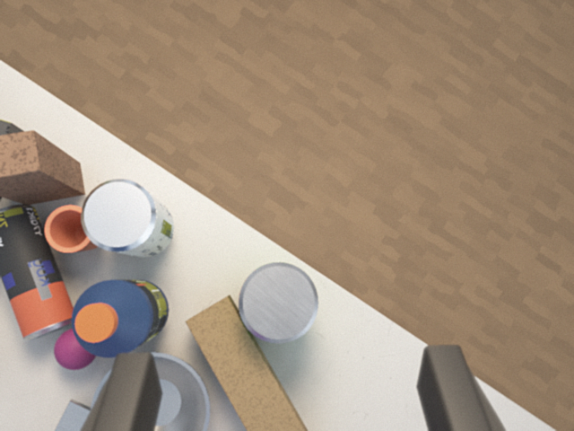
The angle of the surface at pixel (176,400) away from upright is 89°.
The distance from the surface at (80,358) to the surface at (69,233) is 13.3 centimetres.
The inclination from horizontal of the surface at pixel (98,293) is 56°.
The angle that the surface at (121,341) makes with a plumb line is 33°.
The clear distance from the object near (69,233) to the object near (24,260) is 1.5 centimetres.
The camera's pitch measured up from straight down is 8°.
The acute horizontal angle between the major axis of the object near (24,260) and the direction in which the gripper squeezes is 68°.
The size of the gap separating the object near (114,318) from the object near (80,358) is 1.2 centimetres.
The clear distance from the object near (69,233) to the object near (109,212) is 0.5 centimetres.
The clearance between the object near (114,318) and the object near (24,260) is 2.4 centimetres.
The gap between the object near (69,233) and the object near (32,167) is 2.1 centimetres.
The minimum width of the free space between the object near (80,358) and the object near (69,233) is 7.9 centimetres.
